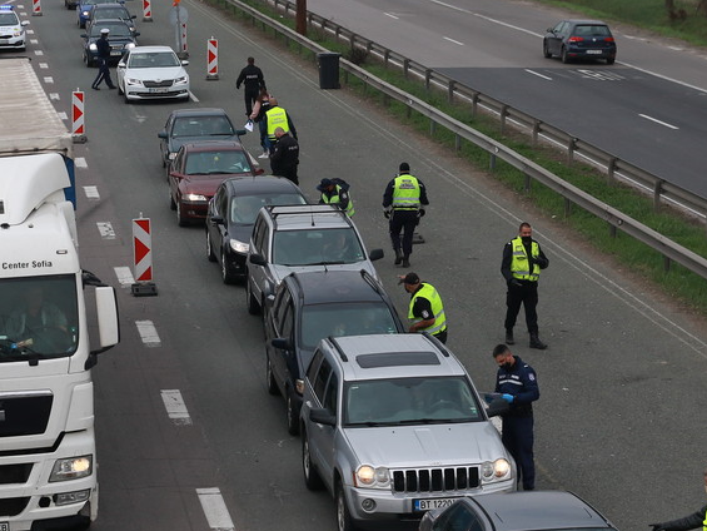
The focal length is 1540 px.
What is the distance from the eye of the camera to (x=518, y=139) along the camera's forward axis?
33237 millimetres

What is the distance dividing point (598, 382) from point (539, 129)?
47.6 ft

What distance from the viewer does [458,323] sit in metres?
21.1

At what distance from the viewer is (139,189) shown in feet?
99.4

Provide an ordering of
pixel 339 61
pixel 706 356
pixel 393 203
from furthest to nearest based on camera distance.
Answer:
pixel 339 61 → pixel 393 203 → pixel 706 356

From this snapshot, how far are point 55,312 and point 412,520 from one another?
3573 millimetres

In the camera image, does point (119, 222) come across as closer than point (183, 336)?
No

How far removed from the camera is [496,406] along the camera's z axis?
14.1 meters

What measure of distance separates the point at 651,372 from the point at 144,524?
23.4 ft

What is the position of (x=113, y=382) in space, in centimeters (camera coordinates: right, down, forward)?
(-290, 141, 1872)

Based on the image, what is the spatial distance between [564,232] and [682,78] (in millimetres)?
21439

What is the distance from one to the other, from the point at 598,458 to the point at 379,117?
75.2 feet

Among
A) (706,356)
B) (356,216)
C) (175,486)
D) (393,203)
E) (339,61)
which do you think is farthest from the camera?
(339,61)

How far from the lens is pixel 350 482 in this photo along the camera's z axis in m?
13.4

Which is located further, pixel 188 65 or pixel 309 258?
pixel 188 65

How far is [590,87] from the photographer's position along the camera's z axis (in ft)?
143

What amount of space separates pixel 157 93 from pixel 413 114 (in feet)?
23.4

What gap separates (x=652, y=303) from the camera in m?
21.8

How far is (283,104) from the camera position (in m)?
39.4

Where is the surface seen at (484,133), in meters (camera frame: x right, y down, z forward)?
(2.84, -2.85, 33.31)

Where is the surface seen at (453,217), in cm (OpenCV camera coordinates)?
(178, -86, 2743)

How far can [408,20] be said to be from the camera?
58808 millimetres

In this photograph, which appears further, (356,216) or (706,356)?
(356,216)
